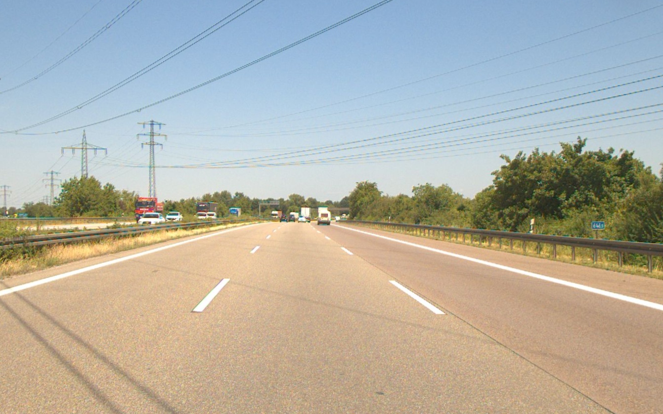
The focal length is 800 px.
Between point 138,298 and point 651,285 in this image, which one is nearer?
point 138,298

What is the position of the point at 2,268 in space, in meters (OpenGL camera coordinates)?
(-7.98, -1.41, -19.13)

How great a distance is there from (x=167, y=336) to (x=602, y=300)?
8660mm

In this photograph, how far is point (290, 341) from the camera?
9.64 meters

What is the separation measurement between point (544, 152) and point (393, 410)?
4321 cm

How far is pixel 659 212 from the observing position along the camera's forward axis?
29.5m

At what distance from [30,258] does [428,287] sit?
12592 mm

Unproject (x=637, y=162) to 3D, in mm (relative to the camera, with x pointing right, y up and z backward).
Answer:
(17195, 2410, -45527)

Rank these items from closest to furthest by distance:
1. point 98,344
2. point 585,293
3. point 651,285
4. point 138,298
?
point 98,344, point 138,298, point 585,293, point 651,285

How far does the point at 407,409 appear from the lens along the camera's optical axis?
254 inches

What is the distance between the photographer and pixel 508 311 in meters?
12.9

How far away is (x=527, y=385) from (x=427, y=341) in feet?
8.63

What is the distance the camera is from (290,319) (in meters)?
11.5

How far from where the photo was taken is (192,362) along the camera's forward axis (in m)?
8.21

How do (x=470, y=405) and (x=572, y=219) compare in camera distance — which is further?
(x=572, y=219)

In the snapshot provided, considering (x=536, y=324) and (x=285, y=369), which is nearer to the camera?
(x=285, y=369)

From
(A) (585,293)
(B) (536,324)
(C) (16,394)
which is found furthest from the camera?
(A) (585,293)

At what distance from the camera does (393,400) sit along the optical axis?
22.0ft

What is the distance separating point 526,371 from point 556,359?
0.89 meters

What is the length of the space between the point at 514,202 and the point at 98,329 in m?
41.3

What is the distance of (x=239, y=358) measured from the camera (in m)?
8.43

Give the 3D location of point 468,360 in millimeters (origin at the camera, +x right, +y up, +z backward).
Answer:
(1460, -1558, -8531)

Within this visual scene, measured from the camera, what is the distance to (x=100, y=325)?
35.3 feet
